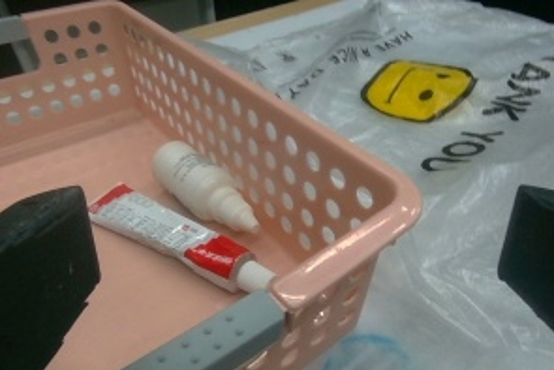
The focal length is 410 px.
In which horizontal direction must the tube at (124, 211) be translated to be centred in the frame?

Right.

is the white bottle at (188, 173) narrow enough for a gripper opening of 1.4 cm? (Y/N)

N.

Which side of the pink perforated basket at (66, 124) is the white bottle on in the image, left or right?

Right.

Which vertical direction in the image is the tube from the pink perforated basket at (66, 124)? Answer up or down.

Down.

